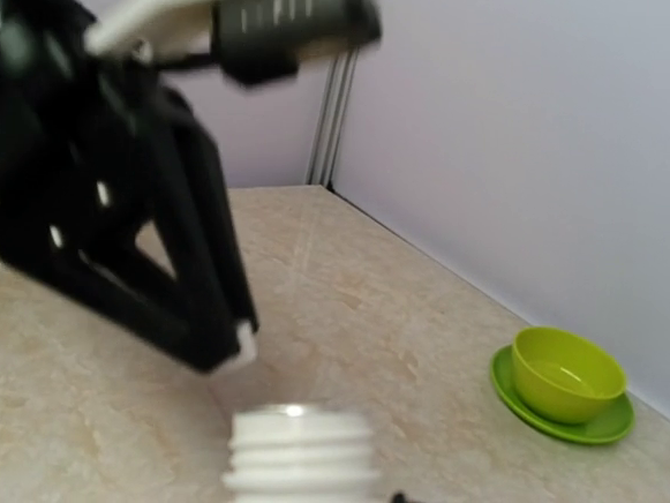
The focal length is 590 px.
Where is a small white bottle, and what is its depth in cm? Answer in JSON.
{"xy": [296, 453], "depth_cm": 7.9}
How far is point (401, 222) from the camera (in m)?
0.92
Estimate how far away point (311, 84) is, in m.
0.98
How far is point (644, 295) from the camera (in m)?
0.59
